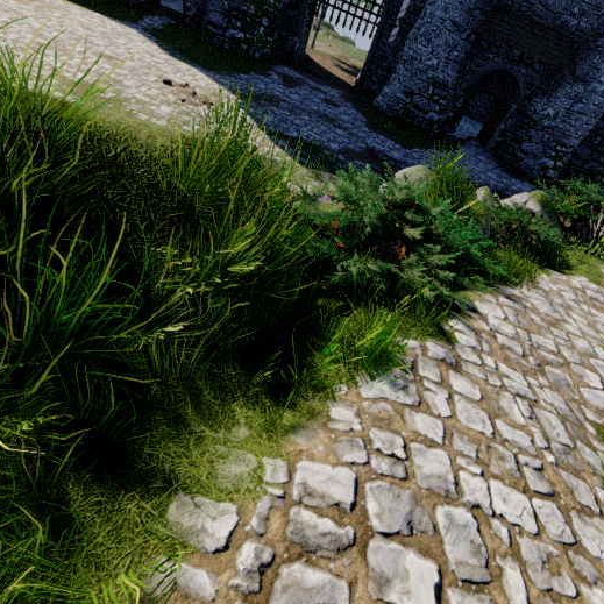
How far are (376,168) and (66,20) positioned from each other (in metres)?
14.2

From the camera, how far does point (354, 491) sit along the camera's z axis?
2173 millimetres

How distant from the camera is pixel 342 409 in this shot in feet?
8.91

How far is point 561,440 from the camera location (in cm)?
331

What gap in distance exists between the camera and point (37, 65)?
1152 cm

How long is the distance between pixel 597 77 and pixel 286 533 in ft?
87.6

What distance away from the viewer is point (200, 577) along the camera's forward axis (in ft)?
5.66

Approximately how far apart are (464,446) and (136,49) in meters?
19.0

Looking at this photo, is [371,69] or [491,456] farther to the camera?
[371,69]

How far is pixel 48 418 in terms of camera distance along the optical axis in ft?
6.18

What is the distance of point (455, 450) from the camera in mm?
2690

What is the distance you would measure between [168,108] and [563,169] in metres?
25.7

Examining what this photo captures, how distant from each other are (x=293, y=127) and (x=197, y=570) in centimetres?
1504

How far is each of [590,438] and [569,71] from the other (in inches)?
918

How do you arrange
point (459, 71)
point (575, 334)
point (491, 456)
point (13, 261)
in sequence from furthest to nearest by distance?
point (459, 71) > point (575, 334) > point (491, 456) > point (13, 261)

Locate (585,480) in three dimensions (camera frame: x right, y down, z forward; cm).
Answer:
(235, 146, 306)

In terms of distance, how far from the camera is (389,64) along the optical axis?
2380cm

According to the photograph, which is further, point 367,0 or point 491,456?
point 367,0

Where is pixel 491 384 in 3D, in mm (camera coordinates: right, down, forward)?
(1800, 776, 3506)

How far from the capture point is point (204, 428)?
7.98ft

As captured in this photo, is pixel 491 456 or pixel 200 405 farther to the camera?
pixel 491 456

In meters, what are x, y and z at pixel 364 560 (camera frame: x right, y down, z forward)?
(0.32, 1.31, 1.93)

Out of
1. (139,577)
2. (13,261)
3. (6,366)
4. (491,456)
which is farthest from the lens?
(491,456)
